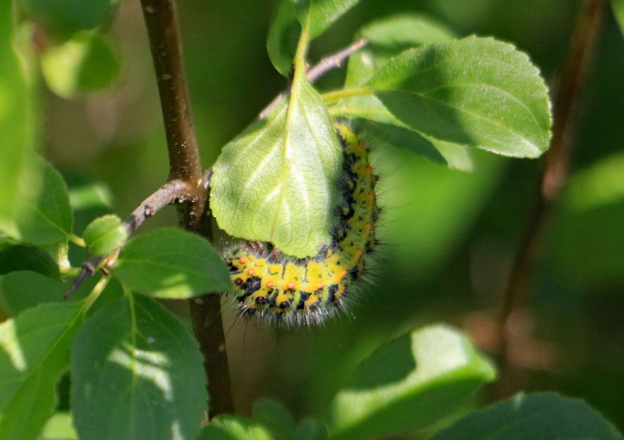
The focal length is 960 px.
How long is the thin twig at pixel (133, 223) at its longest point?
0.027 m end to end.
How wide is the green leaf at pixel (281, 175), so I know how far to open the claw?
I'd say 0.020 m.
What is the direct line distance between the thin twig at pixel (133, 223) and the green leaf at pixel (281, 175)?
The distance is about 0.025 m.
